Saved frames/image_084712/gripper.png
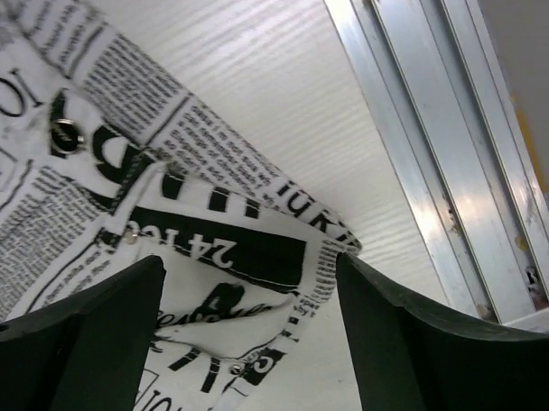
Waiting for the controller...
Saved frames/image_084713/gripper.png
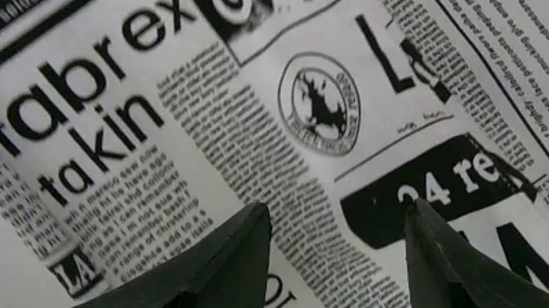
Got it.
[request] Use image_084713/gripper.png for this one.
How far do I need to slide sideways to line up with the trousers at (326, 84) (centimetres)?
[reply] 0.9 centimeters to the left
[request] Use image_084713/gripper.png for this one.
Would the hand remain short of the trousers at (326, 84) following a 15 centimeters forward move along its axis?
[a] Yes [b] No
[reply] b
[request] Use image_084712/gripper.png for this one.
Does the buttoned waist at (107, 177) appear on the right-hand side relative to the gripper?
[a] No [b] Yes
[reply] a
